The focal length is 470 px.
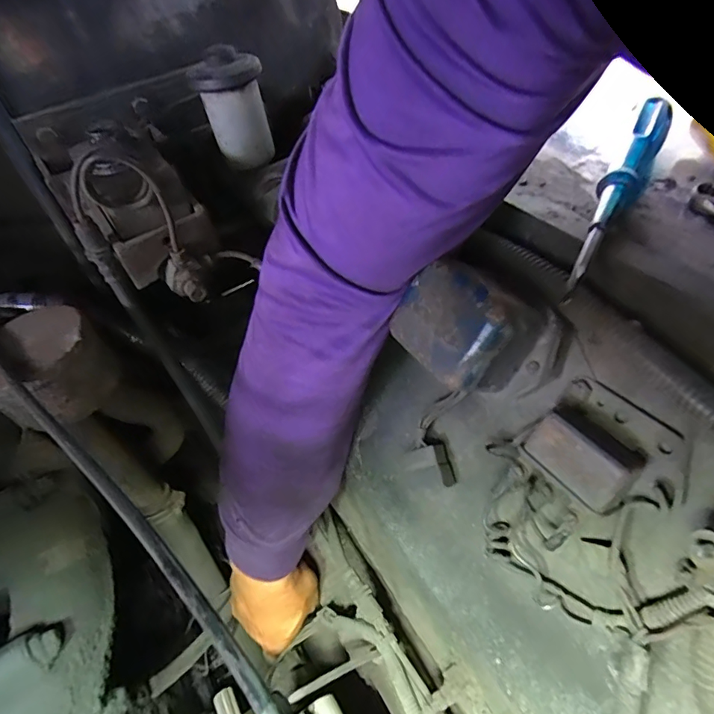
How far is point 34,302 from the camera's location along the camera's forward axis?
1.238 feet

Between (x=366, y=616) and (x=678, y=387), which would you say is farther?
(x=366, y=616)

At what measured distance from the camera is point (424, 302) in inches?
9.95

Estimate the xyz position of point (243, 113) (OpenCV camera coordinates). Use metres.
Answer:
(-0.090, -0.193, 0.370)

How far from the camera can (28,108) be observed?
407 mm

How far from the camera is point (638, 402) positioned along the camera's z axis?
24.2 centimetres

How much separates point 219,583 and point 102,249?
1.268 feet

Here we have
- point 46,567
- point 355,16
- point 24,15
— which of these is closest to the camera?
point 355,16

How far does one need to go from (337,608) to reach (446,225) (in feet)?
1.267

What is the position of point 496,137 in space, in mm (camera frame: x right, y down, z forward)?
(60, -95, 201)

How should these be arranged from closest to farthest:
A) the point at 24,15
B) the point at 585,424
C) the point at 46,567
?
the point at 585,424
the point at 46,567
the point at 24,15

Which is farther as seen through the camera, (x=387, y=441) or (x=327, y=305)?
(x=387, y=441)

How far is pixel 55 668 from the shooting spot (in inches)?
10.95

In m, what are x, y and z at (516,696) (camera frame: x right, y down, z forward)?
(0.093, 0.197, 0.271)

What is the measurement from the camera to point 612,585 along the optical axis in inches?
9.56

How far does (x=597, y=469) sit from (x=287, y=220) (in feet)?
0.663

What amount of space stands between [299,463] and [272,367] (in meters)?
0.082

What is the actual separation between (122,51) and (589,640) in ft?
1.905

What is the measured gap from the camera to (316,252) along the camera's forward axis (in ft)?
0.818

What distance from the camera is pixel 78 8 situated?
392 millimetres

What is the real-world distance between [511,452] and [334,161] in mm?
191

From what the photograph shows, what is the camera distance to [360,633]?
1.264 ft
